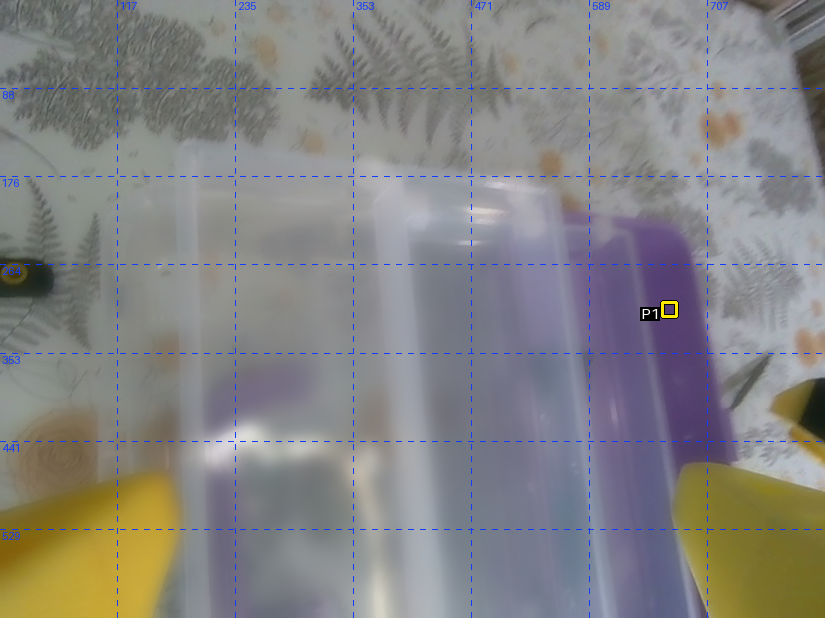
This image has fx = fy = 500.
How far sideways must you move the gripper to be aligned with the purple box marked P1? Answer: Estimate: 6 inches right.
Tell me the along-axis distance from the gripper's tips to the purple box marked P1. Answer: The purple box marked P1 is 9 inches ahead.
